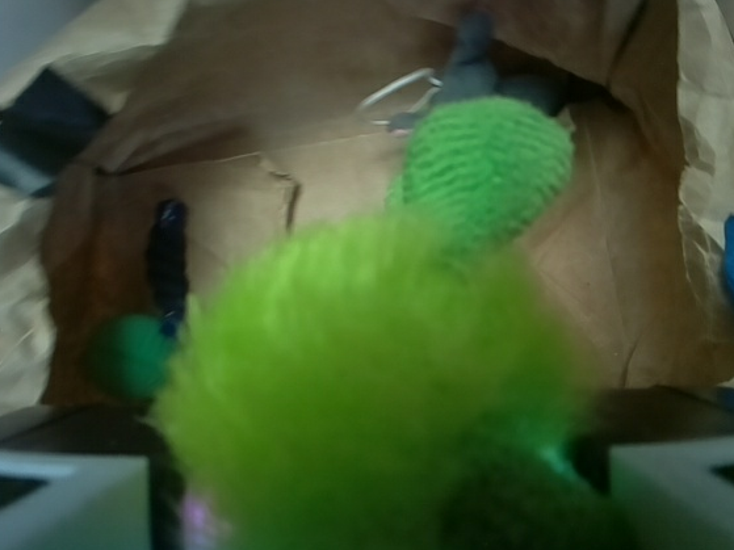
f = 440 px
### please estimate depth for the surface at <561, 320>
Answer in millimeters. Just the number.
209

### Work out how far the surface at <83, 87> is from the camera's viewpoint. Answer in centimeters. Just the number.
12.4

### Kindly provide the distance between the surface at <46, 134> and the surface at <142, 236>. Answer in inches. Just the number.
4.0

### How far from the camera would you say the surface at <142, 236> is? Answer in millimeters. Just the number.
217

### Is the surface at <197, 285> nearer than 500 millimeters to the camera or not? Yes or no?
yes

